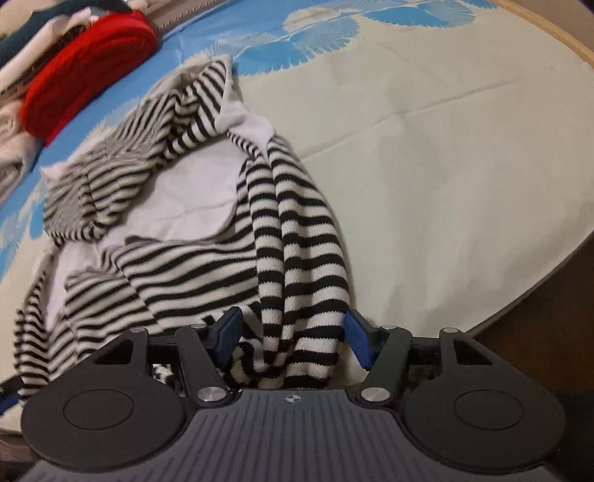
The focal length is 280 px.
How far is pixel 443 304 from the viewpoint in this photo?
0.548ft

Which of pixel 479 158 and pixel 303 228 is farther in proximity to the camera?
pixel 479 158

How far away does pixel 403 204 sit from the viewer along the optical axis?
0.680ft

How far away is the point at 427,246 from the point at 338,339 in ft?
0.34

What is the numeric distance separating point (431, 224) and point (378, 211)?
4.4 cm

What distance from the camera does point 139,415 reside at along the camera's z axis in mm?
44

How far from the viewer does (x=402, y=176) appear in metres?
0.22

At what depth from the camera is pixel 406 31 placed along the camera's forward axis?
0.33 m

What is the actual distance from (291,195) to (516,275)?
179mm

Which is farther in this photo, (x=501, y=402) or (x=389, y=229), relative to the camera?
(x=389, y=229)

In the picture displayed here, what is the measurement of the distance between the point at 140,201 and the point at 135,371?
0.27 metres

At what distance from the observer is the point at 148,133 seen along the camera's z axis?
30.1cm

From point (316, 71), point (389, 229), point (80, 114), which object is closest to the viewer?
point (389, 229)

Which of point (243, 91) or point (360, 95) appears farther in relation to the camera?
point (243, 91)

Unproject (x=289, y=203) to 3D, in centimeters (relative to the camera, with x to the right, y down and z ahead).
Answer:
(-0.4, -2.9, 18.1)

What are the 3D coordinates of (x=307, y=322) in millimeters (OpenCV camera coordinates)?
(7, 41, 148)

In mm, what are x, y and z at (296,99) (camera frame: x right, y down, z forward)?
(2, -183, 306)

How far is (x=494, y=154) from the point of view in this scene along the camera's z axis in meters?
0.20

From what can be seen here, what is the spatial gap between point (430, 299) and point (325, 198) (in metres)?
0.12

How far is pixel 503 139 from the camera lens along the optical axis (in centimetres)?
20.5

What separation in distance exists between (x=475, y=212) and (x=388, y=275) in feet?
0.30

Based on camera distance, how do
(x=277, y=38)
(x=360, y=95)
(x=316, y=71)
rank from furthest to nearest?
(x=277, y=38) > (x=316, y=71) > (x=360, y=95)

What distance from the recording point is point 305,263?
0.533 feet
